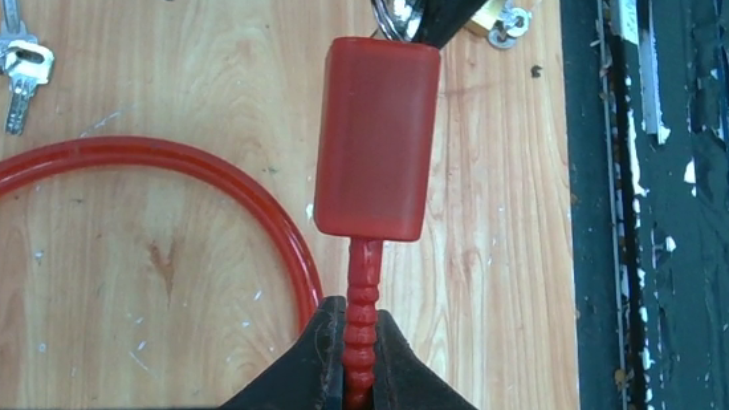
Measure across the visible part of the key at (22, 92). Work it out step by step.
Physical size ≈ 4.2 cm
Endpoints: (14, 135), (32, 42)
Size in the image = sqrt((32 - 14)^2 + (135 - 42)^2) = 95 px
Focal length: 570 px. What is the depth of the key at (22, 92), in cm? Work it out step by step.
Distance = focal length * physical size / size in the image = 570 * 4.2 / 95 = 25.2 cm
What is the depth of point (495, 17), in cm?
29.6
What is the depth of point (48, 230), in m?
0.248
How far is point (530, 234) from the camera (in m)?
0.294
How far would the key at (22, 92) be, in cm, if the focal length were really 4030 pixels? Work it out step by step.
Distance = focal length * physical size / size in the image = 4030 * 4.2 / 95 = 178.2 cm
